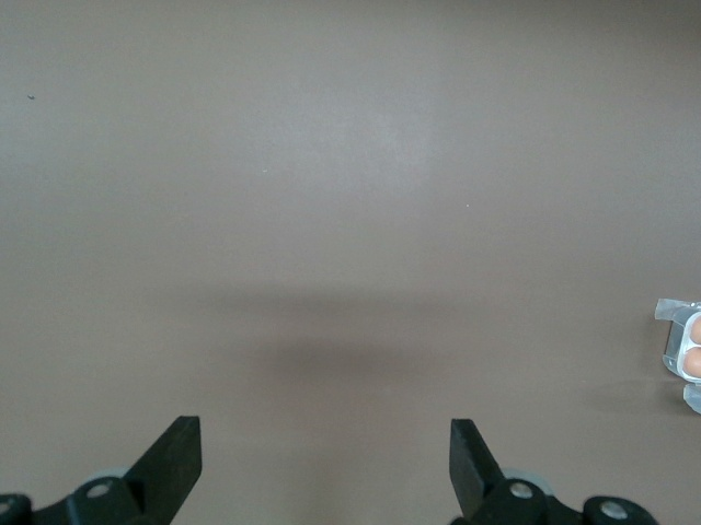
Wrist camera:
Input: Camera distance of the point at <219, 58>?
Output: 0.542 m.
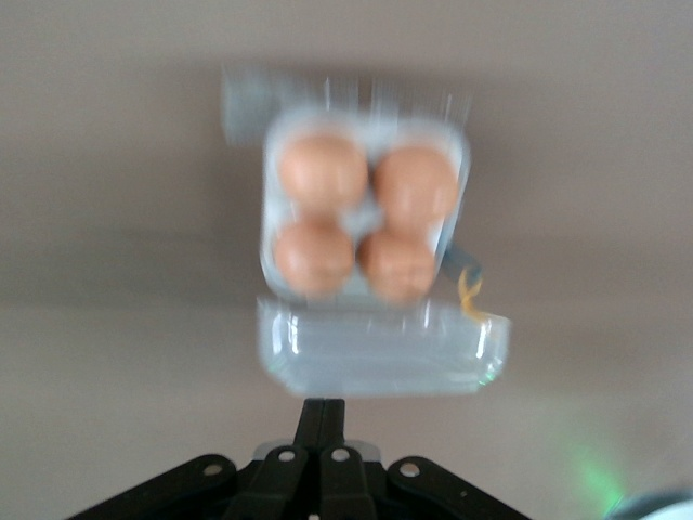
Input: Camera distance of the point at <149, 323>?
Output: 0.275 m.
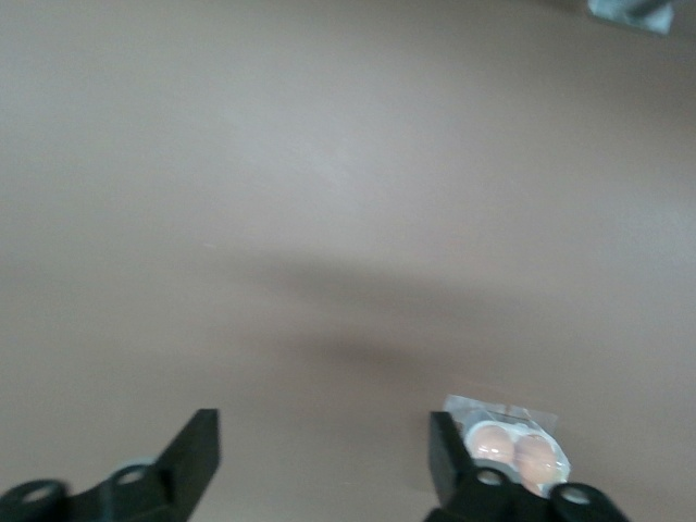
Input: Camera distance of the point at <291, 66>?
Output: 0.420 m.
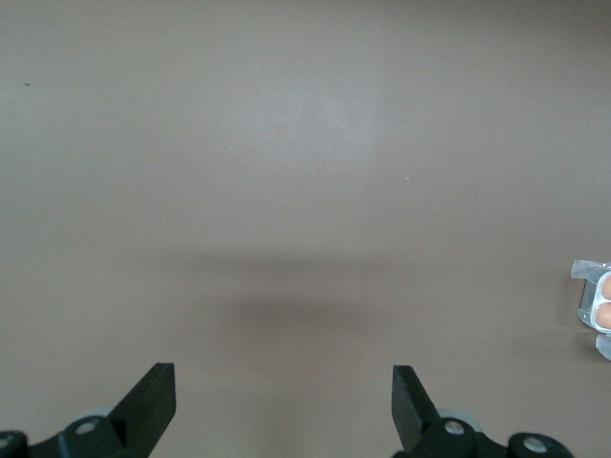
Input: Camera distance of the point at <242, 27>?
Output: 0.537 m.
